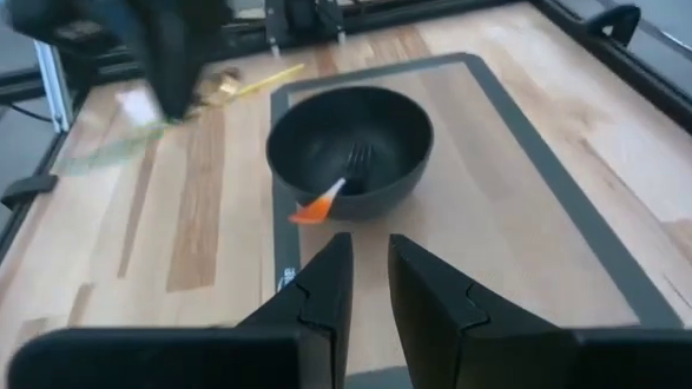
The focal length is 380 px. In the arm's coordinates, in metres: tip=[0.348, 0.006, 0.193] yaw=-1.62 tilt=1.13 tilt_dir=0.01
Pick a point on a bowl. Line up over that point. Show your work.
Bowl: pixel (351, 146)
Spot straight below the gripper: below the picture
Offset right in the picture ≈ -0.016 m
Offset up in the picture ≈ 0.243 m
Picture right, in the arm's axes = (cos(yaw), sin(yaw)) = (cos(-1.62), sin(-1.62)) = (-0.049, -0.999)
Picture up, in the arm's axes = (-sin(yaw), cos(yaw)) = (0.999, -0.049)
Move = offset right * picture right + offset up * picture up = -0.016 * (-0.049, -0.999) + 0.243 * (0.999, -0.049) = (0.244, 0.004) m
Target = tip + move = (0.348, 0.006) + (0.244, 0.004) = (0.592, 0.010) m
Length of the move = sqrt(0.244^2 + 0.004^2) = 0.244 m
Lined up before the move (within 0.02 m)? 0.244 >= 0.02, so no
